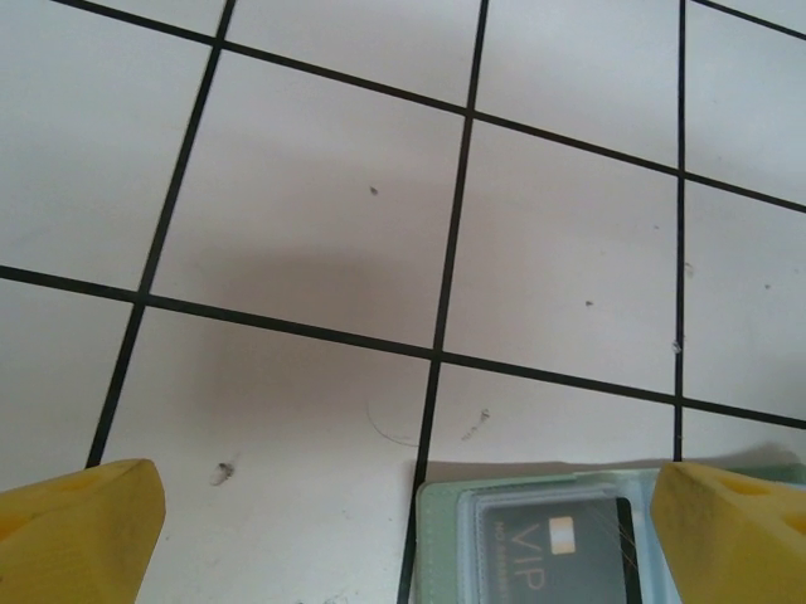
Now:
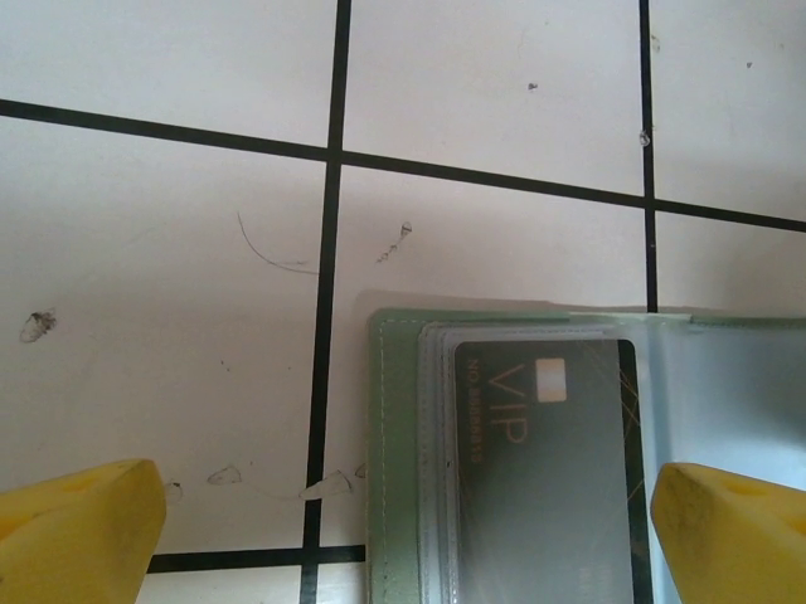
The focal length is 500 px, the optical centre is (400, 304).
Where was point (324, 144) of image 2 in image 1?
[430, 346]
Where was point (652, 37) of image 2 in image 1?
[687, 264]
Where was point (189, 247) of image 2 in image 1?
[329, 421]
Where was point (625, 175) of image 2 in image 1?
[659, 375]
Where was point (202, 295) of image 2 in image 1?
[334, 458]
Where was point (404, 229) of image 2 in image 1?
[484, 415]
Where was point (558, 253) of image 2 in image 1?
[601, 439]
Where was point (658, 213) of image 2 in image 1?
[684, 409]
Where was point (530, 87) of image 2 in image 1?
[587, 304]
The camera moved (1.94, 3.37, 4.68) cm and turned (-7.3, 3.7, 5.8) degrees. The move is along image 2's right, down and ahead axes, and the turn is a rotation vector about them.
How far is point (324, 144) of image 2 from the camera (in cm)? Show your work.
In image 1: (430, 346)
Lens distortion: small
With the camera's turn undone = (430, 346) rotated by (7.3, -3.7, -5.8) degrees = (399, 281)
Disparity in y = 281 - 144 = 137 px
Pixels from centre = 281 - 304 = -23 px
Depth = (focal length * move down - pixels from centre * move ahead) / disparity = (500 * 3.37 - (-23) * 4.68) / 137 = (1685 - (-107.64)) / 137 = 1792.64 / 137 = 13.1 cm
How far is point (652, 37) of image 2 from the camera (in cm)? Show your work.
In image 1: (687, 264)
Lens distortion: small
With the camera's turn undone = (687, 264) rotated by (7.3, -3.7, -5.8) degrees = (643, 174)
Disparity in y = 174 - 37 = 137 px
Pixels from centre = 174 - 304 = -130 px
Depth = (focal length * move down - pixels from centre * move ahead) / disparity = (500 * 3.37 - (-130) * 4.68) / 137 = (1685 - (-608.4)) / 137 = 2293.4 / 137 = 16.7 cm
